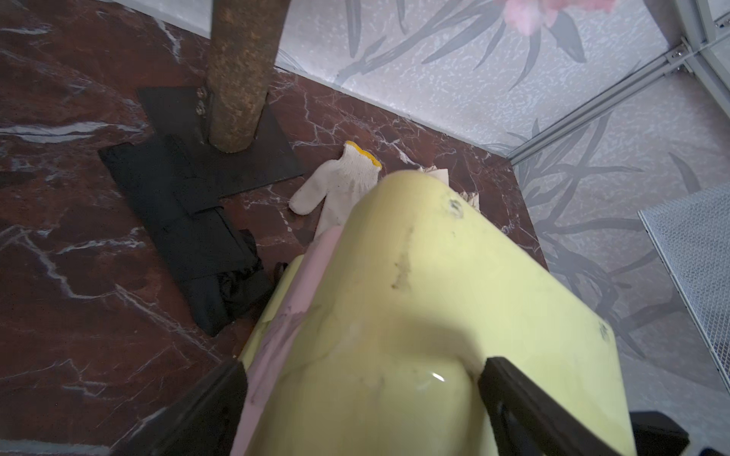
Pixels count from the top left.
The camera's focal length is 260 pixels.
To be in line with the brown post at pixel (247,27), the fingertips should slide 9 centimeters left.
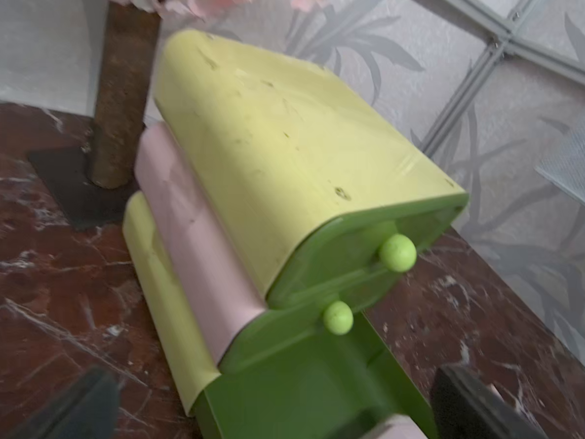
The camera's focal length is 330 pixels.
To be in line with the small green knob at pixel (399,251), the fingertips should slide 8 centimeters right.
